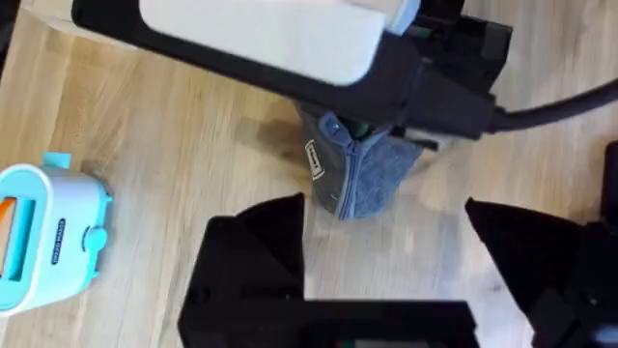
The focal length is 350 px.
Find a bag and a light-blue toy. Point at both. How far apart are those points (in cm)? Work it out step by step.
Bag: at (362, 179), depth ≈ 31.2 cm
Light-blue toy: at (43, 232), depth ≈ 31.2 cm
Difference across the image ≈ 28.7 cm
Depth difference = 31.2 - 31.2 = 0.0 cm
Distance = sqrt(difference across the image^2 + depth difference^2) = sqrt(28.7^2 + 0.0^2) = 28.7 cm
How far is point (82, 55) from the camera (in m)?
0.433
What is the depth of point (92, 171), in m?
0.414
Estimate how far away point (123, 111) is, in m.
0.418
